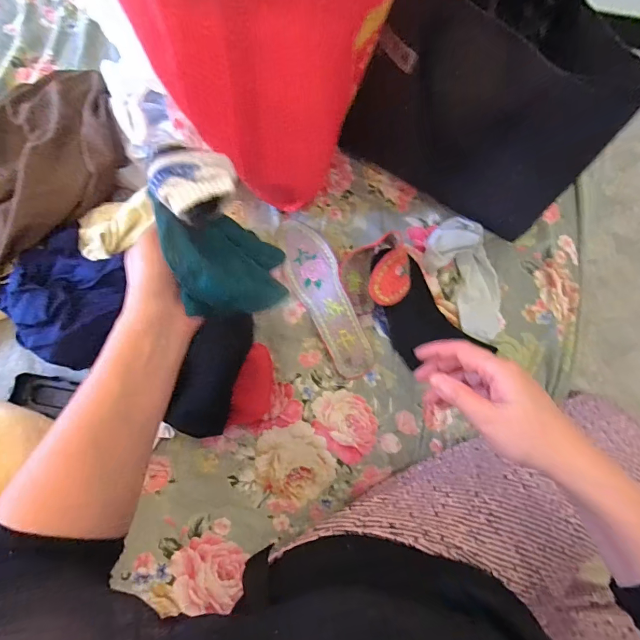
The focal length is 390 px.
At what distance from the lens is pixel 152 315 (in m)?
0.309

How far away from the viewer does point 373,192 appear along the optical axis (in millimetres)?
578

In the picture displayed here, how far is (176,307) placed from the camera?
0.318 metres

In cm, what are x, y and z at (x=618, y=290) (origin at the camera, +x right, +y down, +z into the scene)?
(79.1, -7.8, 102.8)

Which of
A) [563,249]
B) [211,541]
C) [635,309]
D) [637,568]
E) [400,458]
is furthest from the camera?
[635,309]

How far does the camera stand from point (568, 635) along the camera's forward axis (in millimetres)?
436

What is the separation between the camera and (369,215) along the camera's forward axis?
566 millimetres

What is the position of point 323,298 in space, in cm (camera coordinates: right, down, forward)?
(0.4, -2.8, 51.3)

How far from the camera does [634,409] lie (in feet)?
3.020

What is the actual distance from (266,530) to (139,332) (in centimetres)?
30.8

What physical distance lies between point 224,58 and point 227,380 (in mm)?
324

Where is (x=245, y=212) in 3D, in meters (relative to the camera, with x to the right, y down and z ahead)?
(-0.110, -0.158, 0.572)

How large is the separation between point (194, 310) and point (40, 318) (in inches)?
10.76

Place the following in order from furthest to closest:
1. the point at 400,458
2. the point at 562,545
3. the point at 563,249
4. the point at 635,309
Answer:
the point at 635,309, the point at 563,249, the point at 400,458, the point at 562,545

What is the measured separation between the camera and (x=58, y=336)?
0.462 meters

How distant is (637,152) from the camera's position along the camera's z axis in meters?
1.204

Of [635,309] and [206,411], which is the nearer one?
[206,411]

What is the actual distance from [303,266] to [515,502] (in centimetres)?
37.1

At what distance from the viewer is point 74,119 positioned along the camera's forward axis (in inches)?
21.64

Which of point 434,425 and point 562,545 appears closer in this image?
point 562,545

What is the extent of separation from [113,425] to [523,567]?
400 mm

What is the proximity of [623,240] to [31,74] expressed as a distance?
1436 millimetres
